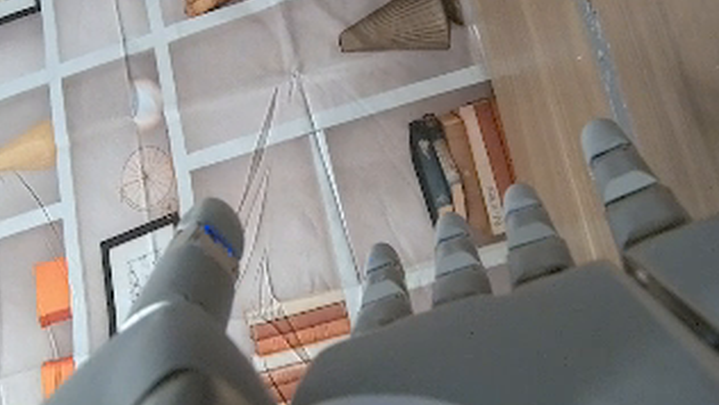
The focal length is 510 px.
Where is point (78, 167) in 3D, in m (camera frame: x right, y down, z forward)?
(-0.322, -0.038, 0.567)

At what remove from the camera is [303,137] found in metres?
0.535

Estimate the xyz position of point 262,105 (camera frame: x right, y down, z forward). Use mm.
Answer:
(-107, -98, 546)

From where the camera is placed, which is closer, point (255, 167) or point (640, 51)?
point (640, 51)

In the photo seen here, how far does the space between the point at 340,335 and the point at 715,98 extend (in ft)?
1.273

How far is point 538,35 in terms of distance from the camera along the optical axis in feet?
1.143

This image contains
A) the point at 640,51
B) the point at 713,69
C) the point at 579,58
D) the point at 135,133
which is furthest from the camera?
the point at 135,133

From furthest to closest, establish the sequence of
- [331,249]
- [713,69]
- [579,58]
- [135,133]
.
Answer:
[135,133] → [331,249] → [579,58] → [713,69]

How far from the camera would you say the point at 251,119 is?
0.546 metres

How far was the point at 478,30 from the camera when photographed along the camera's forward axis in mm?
523

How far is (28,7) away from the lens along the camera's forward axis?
61.3 centimetres

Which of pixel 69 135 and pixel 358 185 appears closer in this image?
pixel 358 185

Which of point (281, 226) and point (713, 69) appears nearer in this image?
point (713, 69)

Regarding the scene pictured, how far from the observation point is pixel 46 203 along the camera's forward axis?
56.5 centimetres

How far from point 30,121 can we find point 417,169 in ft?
1.506

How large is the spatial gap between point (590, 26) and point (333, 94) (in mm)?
314

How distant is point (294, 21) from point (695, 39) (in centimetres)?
44.0

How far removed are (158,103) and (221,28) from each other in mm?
107

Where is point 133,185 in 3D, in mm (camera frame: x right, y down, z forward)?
(-252, -18, 553)

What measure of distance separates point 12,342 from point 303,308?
0.324m

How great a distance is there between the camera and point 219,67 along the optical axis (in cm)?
56.0

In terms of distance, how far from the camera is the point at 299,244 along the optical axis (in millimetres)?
520

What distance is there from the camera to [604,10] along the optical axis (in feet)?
0.801
